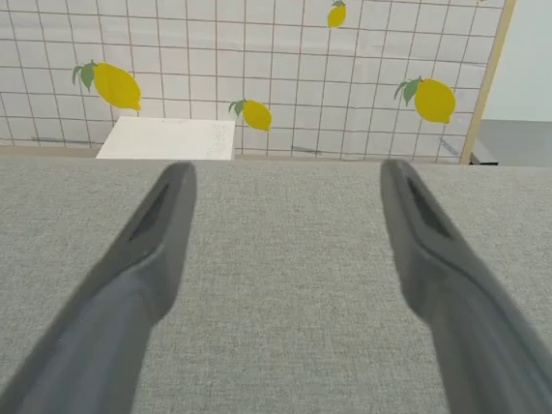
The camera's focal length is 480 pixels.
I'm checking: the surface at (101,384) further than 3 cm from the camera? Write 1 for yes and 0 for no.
1
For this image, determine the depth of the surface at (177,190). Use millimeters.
About 98 mm.
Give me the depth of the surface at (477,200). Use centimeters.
About 35.5 cm.
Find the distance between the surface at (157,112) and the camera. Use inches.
About 34.4 in.
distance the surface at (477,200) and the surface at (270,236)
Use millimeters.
About 164 mm.
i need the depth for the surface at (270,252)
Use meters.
About 0.290 m.
